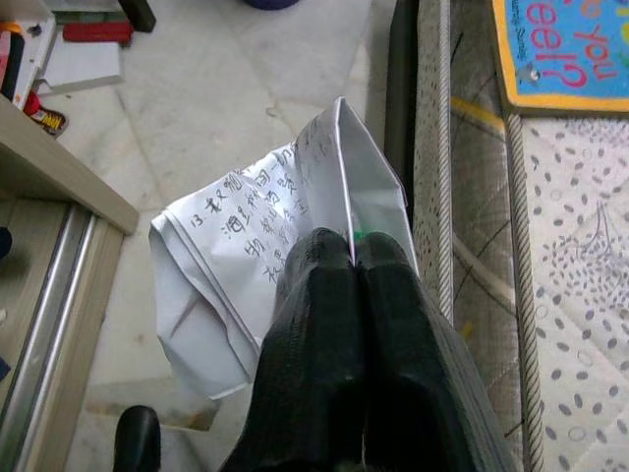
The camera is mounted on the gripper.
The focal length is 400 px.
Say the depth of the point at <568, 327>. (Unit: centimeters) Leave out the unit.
28.8

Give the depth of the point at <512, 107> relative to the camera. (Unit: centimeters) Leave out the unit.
34.4

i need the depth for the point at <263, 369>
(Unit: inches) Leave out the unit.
2.4

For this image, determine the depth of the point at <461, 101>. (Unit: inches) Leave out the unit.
15.8

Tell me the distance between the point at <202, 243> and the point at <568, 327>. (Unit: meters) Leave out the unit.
0.283

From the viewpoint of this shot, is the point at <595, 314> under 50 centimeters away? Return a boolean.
true

